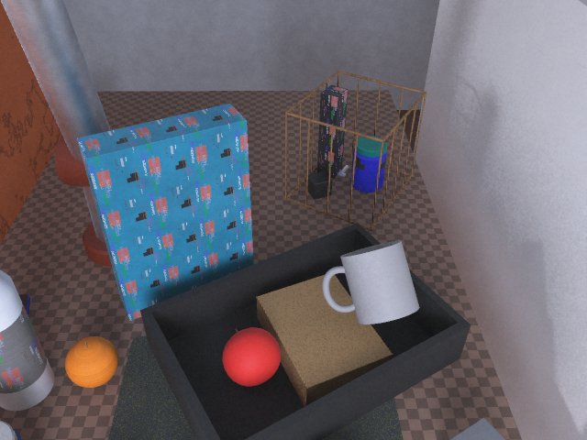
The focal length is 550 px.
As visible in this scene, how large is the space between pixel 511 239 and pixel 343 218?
303 mm

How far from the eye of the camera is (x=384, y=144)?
1.08 m

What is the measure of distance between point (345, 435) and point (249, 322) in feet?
0.75

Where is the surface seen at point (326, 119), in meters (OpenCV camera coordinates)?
(0.066, -0.198, 1.075)

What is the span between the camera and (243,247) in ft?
2.88

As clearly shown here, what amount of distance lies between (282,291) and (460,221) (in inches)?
22.39

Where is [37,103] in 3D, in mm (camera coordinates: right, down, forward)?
(-654, -298, 1391)

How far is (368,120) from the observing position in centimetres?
136.1

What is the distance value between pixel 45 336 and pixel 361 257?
0.49 meters

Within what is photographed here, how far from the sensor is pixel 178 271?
840 mm

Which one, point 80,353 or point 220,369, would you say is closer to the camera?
point 80,353

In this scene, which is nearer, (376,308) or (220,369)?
(376,308)

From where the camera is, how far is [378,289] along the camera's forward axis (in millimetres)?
718

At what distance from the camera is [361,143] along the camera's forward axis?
3.536 ft

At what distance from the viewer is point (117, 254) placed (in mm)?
766

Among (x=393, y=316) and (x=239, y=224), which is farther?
(x=239, y=224)

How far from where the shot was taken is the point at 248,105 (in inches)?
55.72
